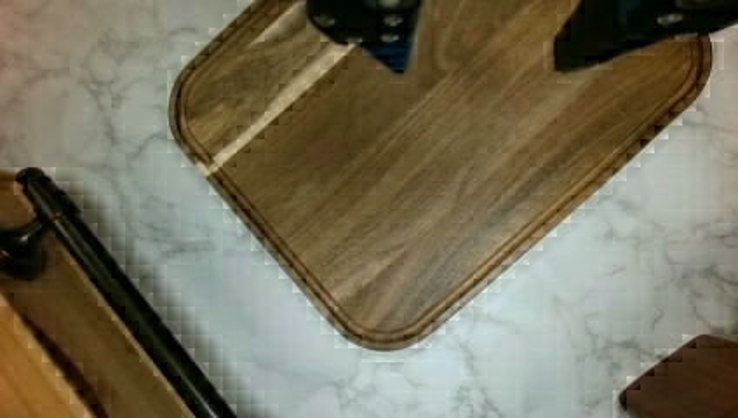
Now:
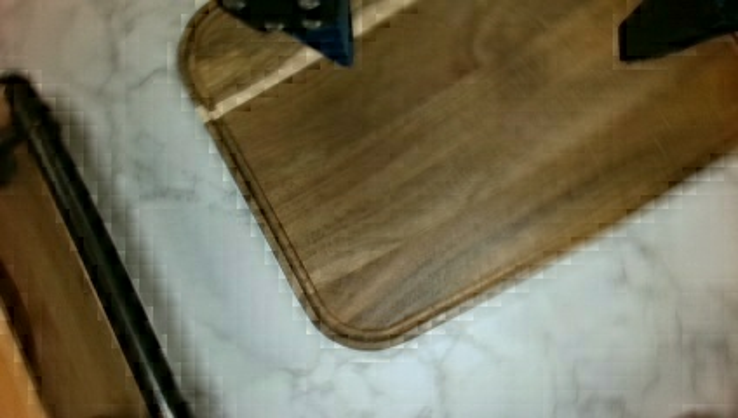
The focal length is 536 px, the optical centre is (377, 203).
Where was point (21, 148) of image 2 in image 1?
[47, 236]
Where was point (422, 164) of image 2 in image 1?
[410, 172]
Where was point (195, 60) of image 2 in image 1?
[186, 120]
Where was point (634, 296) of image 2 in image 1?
[624, 248]
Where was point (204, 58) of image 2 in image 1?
[193, 117]
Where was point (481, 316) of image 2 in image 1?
[492, 295]
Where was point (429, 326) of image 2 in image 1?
[448, 315]
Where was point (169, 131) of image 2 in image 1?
[175, 191]
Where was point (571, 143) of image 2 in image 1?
[539, 124]
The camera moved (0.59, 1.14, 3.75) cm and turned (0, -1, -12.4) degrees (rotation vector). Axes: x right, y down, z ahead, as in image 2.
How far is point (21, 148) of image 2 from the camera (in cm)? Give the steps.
Same point in image 1: (47, 236)
Lens distortion: small
Without the rotation = (47, 236) rotated by (0, 1, 12.4) degrees = (60, 166)
Disparity in x = 60 − 21 = 39 px
Pixels from centre = 60 − 377 = -317 px
Depth = (focal length × move right − pixels from centre × move ahead) ÷ disparity = (536 × 0.59 − (-317) × 3.75) ÷ 39 = (316.24 − (-1188.75)) ÷ 39 = 1504.99 ÷ 39 = 38.6 cm
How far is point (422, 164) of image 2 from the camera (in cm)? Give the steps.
Same point in image 1: (410, 172)
Lens distortion: small
Without the rotation = (410, 172) rotated by (0, 1, 12.4) degrees = (425, 181)
Disparity in y = 181 − 164 = 17 px
Pixels from centre = 181 − 203 = -22 px
Depth = (focal length × move down − pixels from centre × move ahead) ÷ disparity = (536 × 1.14 − (-22) × 3.75) ÷ 17 = (611.04 − (-82.5)) ÷ 17 = 693.54 ÷ 17 = 40.8 cm
